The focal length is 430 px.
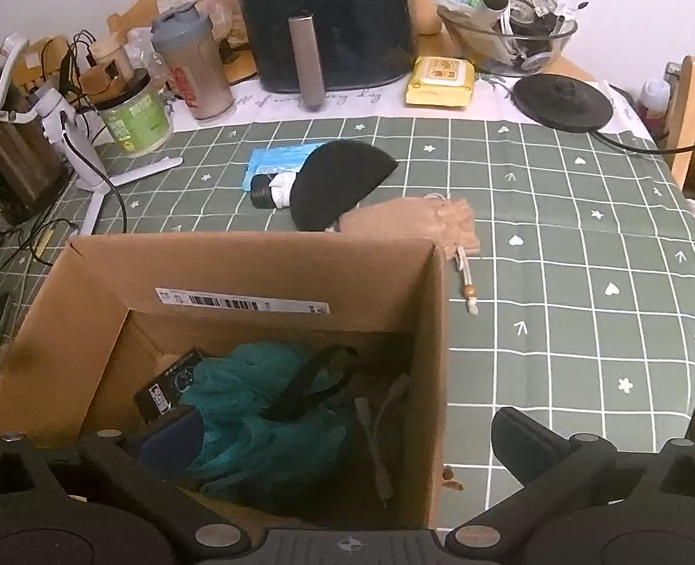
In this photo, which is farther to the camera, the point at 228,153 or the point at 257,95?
the point at 257,95

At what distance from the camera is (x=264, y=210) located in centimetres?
50.2

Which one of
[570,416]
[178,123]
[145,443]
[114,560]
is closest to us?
[114,560]

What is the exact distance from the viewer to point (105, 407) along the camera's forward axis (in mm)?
307

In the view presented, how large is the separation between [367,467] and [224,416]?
4.79 inches

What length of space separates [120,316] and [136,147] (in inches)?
16.23

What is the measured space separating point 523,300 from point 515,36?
0.393m

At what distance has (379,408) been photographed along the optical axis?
333 mm

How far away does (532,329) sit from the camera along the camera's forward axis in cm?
36.3

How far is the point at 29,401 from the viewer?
0.231m

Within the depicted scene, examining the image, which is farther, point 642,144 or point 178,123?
point 178,123

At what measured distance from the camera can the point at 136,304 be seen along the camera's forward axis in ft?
1.053

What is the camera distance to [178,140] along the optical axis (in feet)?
2.102

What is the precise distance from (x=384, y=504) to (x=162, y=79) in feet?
2.505

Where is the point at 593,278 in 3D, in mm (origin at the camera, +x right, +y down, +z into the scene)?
(238, -6, 383)

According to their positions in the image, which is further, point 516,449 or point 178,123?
point 178,123

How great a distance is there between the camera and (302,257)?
248mm

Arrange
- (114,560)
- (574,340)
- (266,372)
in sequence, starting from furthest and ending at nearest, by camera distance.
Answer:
1. (574,340)
2. (266,372)
3. (114,560)

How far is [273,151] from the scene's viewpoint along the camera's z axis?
0.545m

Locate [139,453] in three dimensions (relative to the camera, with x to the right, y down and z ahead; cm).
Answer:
(-4.8, 3.9, 8.9)

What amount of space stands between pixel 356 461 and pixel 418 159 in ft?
1.170

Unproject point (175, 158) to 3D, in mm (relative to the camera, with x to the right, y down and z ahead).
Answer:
(-251, -184, 600)

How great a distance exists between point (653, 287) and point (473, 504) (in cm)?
27.6
